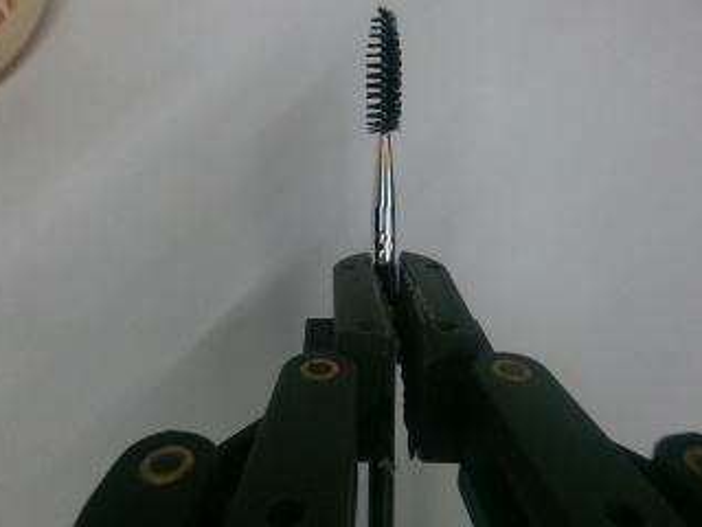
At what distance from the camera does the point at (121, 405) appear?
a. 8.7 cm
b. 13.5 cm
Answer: b
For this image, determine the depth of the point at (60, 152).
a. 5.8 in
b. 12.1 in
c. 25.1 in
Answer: a
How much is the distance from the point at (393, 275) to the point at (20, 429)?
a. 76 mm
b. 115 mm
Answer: b
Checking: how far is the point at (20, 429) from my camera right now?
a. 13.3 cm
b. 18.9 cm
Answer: a
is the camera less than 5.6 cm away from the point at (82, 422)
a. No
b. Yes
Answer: a
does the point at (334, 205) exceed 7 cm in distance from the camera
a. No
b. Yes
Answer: b
